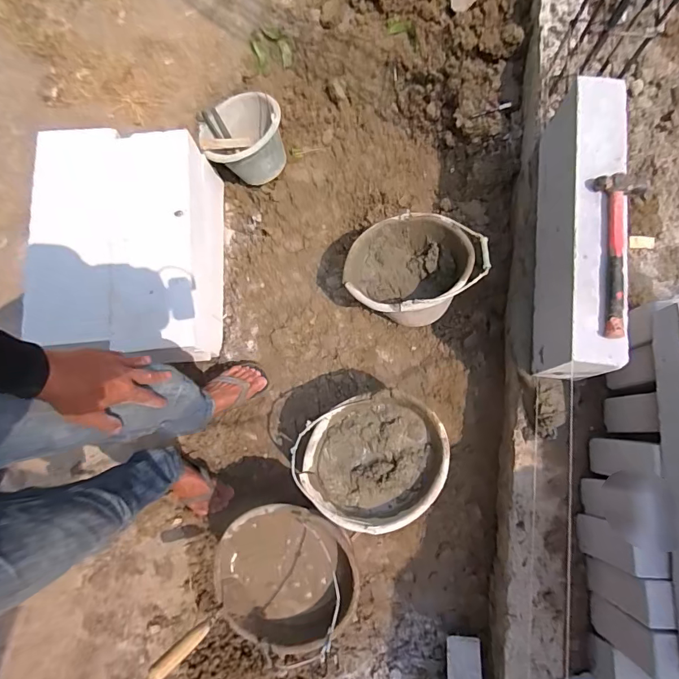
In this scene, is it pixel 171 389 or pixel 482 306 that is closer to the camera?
pixel 171 389

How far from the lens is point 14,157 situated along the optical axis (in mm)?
1265

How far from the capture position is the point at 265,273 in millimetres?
1222

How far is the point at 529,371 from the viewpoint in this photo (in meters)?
0.847

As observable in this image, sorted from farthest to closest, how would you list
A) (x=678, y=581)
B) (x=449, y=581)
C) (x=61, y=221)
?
(x=61, y=221), (x=449, y=581), (x=678, y=581)

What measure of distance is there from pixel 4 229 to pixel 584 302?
1.501m

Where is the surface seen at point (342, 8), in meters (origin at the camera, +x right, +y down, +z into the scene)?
(0.017, -1.037, 1.358)

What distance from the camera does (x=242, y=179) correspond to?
128.9 cm

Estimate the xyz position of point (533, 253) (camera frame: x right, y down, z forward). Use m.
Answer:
(0.428, -0.187, 0.905)

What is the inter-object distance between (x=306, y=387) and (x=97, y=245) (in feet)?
1.930

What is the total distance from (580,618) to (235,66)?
173.7 cm

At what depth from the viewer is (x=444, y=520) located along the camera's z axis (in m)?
0.960

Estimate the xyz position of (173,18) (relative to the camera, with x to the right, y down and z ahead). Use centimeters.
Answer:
(-51.7, -101.2, 140.3)

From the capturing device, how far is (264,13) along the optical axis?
1407mm

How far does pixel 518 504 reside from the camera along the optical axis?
2.753 feet

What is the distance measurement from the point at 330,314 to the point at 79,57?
1116mm

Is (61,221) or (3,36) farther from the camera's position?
(3,36)

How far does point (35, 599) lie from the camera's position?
3.512ft

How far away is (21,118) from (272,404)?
1.156 meters

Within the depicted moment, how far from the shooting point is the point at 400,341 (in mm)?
1100

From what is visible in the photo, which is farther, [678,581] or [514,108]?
[514,108]

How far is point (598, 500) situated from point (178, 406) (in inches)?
31.38

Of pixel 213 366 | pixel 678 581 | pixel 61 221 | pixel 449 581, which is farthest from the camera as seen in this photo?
pixel 213 366
